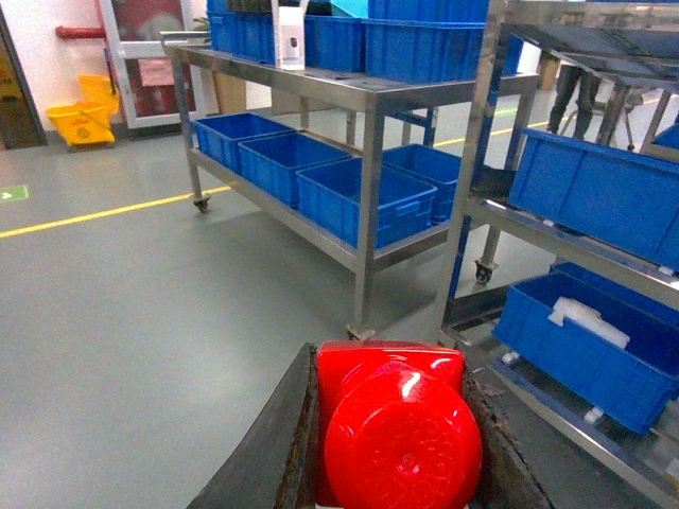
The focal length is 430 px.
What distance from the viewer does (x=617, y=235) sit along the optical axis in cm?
85.0

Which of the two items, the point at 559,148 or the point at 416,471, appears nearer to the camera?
the point at 416,471

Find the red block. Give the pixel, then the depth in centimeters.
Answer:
(395, 429), 6.9 centimeters

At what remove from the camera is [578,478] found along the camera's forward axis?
0.202 ft

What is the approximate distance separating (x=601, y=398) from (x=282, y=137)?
1.664m

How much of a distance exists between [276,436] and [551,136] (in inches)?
39.69

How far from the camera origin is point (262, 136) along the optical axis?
1.991 meters

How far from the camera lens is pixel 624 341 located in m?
1.006

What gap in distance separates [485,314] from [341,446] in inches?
56.01

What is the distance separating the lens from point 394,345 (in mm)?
93

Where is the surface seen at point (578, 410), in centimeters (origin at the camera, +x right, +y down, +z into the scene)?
(62.6, 39.2, 113.8)

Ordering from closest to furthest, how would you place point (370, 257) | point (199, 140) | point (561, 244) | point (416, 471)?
point (416, 471), point (561, 244), point (370, 257), point (199, 140)

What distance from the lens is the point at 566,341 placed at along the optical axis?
107.8 cm

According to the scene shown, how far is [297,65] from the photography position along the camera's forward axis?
153.6 cm

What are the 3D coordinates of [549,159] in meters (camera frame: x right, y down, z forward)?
(0.449, -0.233, 0.936)

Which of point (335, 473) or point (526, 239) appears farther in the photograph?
point (526, 239)

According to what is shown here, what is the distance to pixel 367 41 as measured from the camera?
143.1cm

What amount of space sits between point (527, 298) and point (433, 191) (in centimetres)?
51.7
